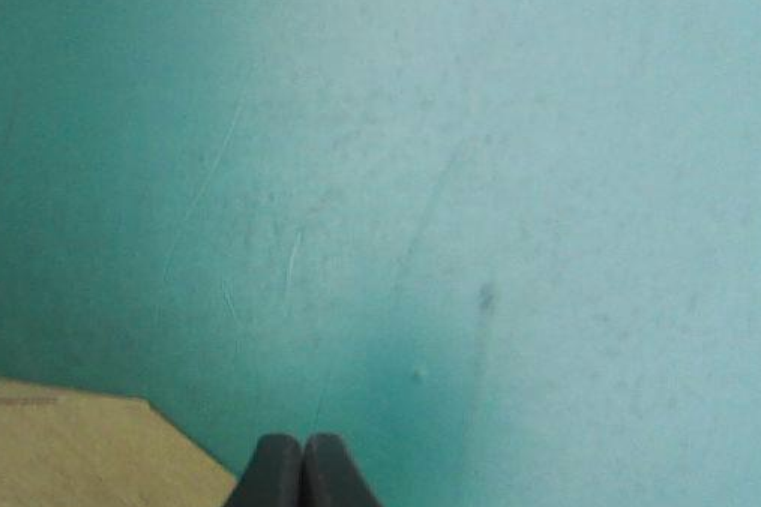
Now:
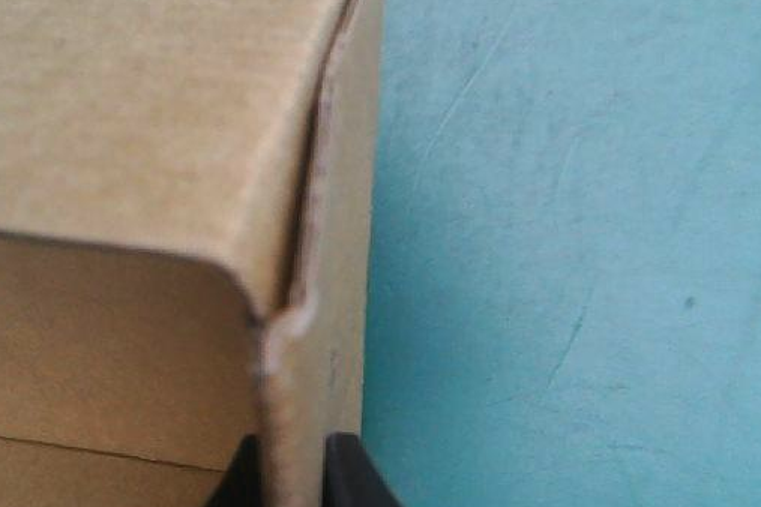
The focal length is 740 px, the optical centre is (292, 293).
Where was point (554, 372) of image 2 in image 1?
hidden
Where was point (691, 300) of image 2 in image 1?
[416, 374]
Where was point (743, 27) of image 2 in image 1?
[431, 121]
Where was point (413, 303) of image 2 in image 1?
[169, 402]
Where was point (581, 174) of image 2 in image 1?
[307, 266]
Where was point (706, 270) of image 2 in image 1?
[427, 344]
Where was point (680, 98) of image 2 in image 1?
[385, 189]
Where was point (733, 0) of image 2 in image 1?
[419, 98]
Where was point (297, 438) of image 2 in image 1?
moved
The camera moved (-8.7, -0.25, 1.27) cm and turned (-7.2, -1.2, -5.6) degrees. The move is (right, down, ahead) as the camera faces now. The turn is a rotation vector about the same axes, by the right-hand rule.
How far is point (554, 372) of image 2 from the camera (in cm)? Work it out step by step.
Match in image 1: hidden, so can't triangulate
Depth ~ 26.4 cm
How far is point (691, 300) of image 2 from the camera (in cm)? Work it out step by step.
Match in image 1: (416, 374)
Lens distortion: small
Without the rotation = (416, 374) rotated by (7.2, 1.2, 5.6) degrees = (427, 293)
Disparity in x = 427 - 691 = -264 px
Pixels from centre = 427 - 292 = 135 px
Depth = (focal length * move right - pixels from centre * move ahead) / disparity = (740 * (-8.7) - 135 * 1.27) / (-264) = (-6438 - 171.45) / (-264) = -6609.45 / (-264) = 25.0 cm
